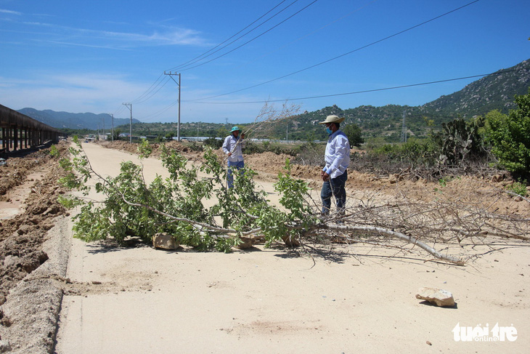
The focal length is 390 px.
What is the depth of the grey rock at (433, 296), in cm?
362.9
